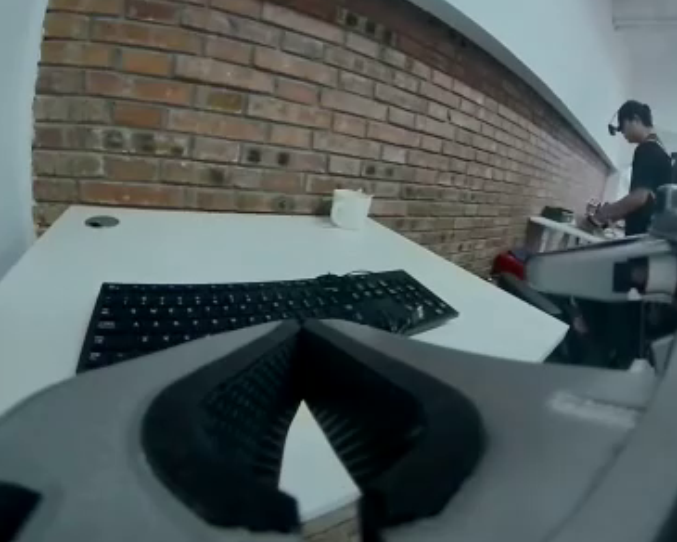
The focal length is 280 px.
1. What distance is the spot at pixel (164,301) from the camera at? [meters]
0.270 m
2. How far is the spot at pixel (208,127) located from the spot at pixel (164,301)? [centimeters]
44.0 cm
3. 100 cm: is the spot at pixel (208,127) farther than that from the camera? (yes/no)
No
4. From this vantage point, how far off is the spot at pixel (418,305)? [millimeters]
399 mm
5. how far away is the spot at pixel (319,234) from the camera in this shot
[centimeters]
64.3 cm
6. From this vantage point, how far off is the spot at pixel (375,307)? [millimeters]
374 mm
